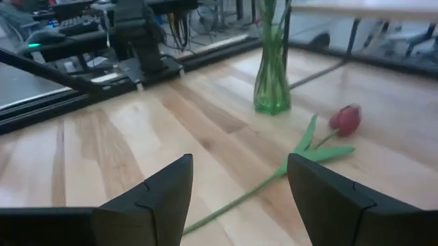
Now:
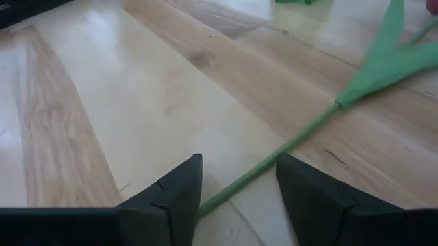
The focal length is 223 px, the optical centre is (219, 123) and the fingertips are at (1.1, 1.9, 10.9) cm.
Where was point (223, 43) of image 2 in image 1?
[221, 135]
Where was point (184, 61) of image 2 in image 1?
[198, 144]
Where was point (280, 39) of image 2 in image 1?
[253, 137]
